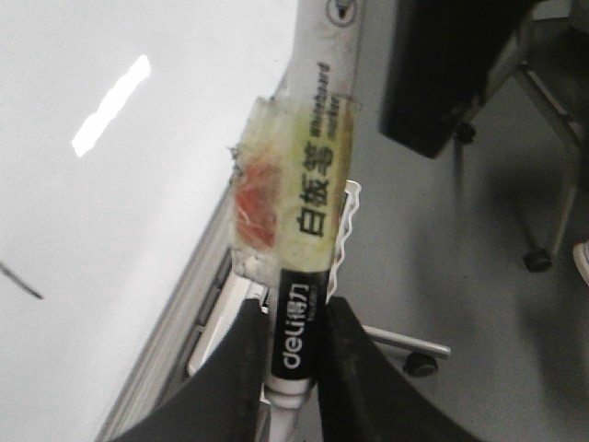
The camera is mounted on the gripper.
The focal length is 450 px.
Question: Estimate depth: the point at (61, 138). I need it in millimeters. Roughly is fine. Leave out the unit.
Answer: 225

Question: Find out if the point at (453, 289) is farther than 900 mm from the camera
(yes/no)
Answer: yes

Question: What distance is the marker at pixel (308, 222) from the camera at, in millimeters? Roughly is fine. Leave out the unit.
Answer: 98

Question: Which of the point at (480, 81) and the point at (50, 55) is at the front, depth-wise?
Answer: point at (480, 81)

